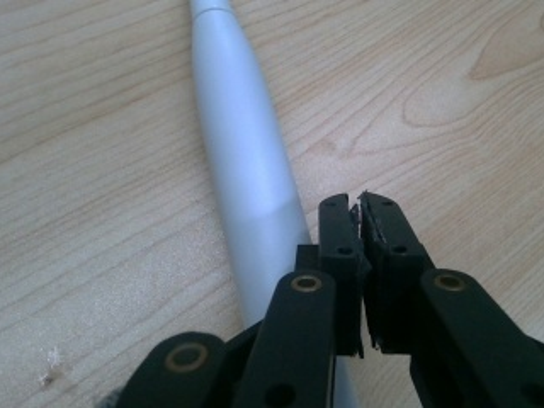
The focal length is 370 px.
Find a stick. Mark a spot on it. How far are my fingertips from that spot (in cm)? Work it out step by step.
Where the fingertips would meet: pixel (347, 228), depth ≈ 11.4 cm
Stick: pixel (247, 153), depth ≈ 11.5 cm
Forward = object depth − fingertip depth = 11.5 − 11.4 = 0.1 cm
Right of the fingertips ≈ -3.1 cm
Down from the fingertips ≈ -2.3 cm
Total distance = √(forward² + right² + down²) = √(0.1² + (-3.1)² + (-2.3)²) = 3.9 cm
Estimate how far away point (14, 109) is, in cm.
12.1
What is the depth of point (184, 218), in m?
0.121
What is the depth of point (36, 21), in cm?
13.2
